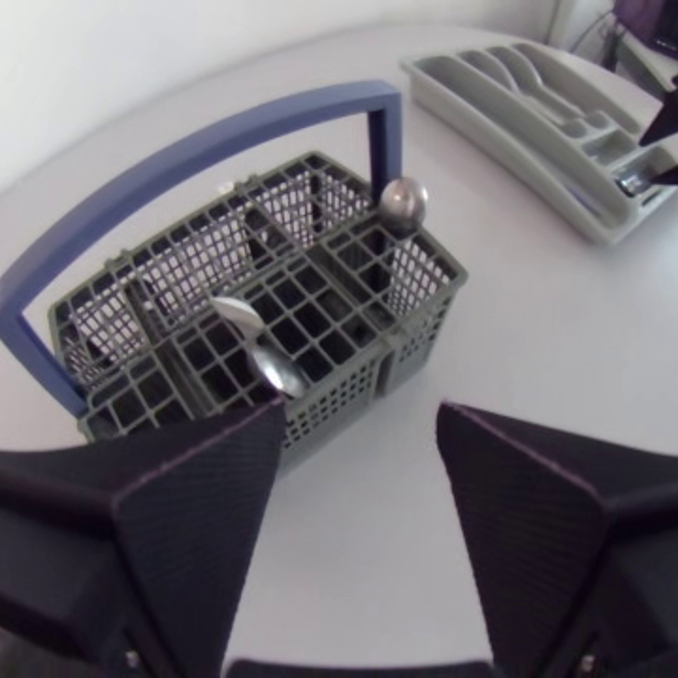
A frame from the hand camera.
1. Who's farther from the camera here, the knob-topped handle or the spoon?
the knob-topped handle
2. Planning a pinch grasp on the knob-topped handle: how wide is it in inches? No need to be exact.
Approximately 1 inch.
